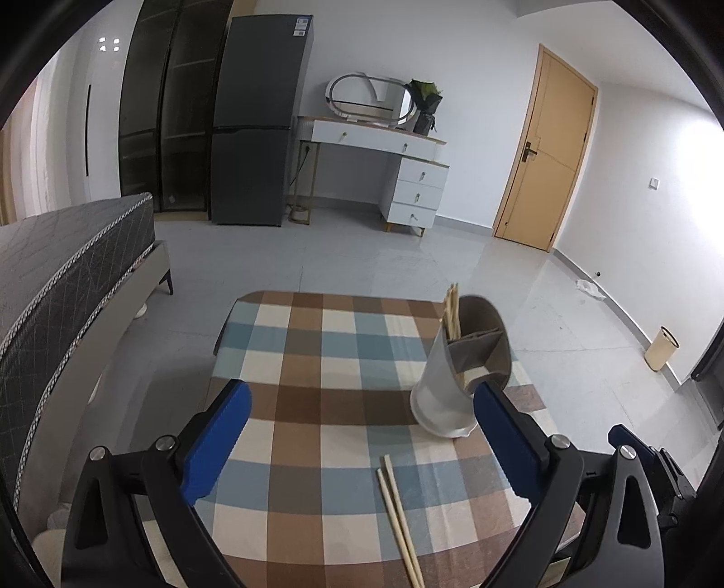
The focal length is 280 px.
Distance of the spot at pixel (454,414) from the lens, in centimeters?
Roughly 31.2 centimeters from the viewpoint.
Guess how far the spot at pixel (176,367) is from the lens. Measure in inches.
The camera is 28.4 inches from the spot at pixel (176,367).
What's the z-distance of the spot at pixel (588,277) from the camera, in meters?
Around 2.082 meters.
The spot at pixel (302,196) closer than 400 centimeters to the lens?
Yes
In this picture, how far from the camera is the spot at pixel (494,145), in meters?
Maybe 1.878 meters.
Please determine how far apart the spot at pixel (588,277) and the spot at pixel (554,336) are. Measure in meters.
Around 1.549 meters, point to point.
